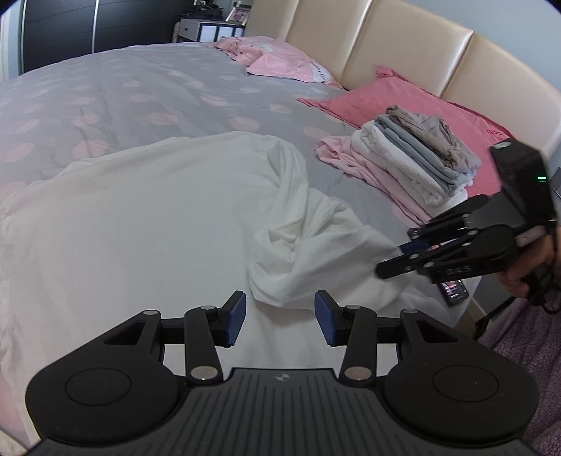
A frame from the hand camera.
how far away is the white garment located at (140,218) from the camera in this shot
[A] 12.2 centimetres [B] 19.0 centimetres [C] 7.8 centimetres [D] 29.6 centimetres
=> D
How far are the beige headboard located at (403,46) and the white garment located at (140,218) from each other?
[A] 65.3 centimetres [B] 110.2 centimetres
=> B
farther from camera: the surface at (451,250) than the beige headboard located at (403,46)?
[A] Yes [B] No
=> B
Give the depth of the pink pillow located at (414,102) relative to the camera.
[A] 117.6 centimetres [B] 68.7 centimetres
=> B
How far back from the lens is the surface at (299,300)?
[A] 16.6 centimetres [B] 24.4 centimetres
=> B
